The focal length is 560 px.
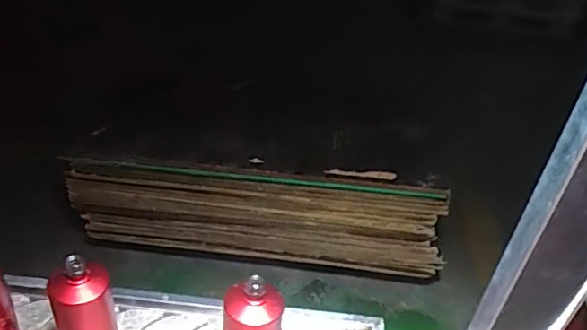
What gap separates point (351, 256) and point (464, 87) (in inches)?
32.88

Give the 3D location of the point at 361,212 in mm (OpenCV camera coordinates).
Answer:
(211, 148, 1758)

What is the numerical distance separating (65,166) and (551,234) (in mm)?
1525

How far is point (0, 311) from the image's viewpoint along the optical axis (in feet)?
2.546

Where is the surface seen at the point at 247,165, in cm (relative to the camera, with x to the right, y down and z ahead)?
(-14.0, 0.2, 170.4)

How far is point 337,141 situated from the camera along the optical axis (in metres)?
1.892

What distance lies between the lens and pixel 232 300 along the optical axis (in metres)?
0.749

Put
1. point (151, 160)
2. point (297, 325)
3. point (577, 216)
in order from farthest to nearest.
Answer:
1. point (151, 160)
2. point (297, 325)
3. point (577, 216)

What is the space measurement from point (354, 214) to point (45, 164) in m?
0.953

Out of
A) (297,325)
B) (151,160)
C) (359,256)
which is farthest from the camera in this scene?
(359,256)

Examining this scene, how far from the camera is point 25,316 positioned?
0.900m

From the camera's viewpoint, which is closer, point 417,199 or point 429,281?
point 417,199

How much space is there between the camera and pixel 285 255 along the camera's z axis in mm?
1881

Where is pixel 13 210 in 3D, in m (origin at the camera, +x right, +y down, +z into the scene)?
(-0.874, 0.141, 1.734)

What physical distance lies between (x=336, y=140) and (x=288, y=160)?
17.2 cm

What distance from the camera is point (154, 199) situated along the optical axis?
1.769 m

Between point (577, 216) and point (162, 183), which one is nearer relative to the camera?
point (577, 216)

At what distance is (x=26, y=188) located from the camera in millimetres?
1702

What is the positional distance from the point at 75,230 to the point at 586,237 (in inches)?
66.15

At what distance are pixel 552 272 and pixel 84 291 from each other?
560mm

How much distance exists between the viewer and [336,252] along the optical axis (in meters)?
1.849

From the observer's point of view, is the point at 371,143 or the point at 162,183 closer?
the point at 162,183

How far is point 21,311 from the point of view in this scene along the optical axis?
2.967ft
